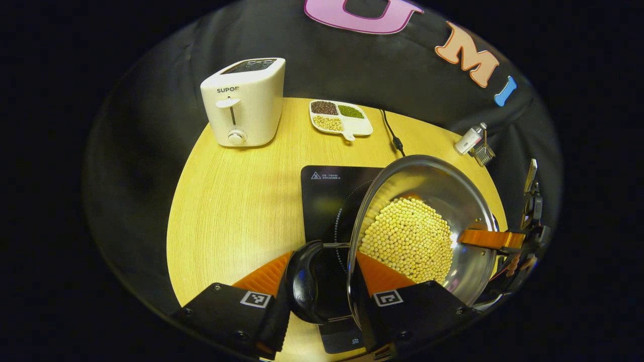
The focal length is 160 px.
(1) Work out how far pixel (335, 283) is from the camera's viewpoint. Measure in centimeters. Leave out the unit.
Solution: 15.1
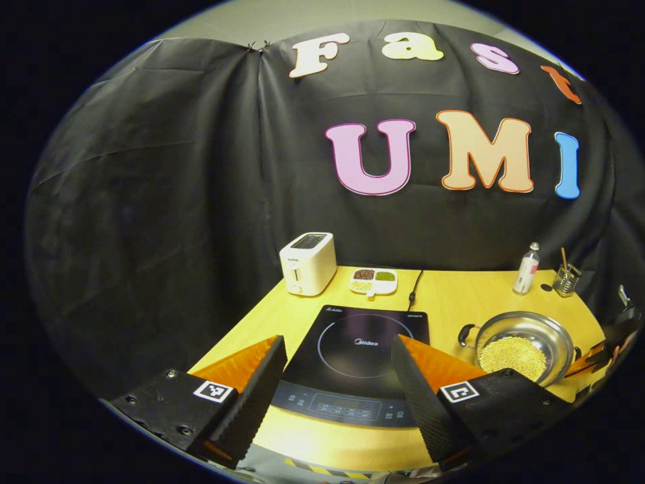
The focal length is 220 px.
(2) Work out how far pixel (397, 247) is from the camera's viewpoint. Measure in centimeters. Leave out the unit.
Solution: 71.5
